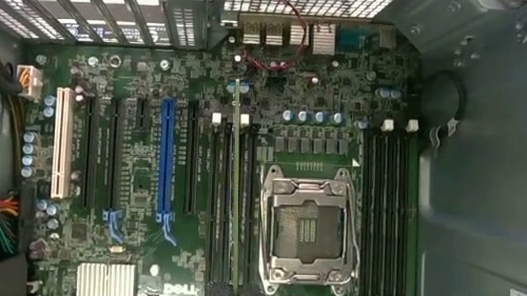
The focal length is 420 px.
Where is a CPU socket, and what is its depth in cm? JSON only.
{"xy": [307, 227], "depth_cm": 33.3}
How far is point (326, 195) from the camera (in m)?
0.33
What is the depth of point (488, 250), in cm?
25.5
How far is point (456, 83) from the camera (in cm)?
28.9
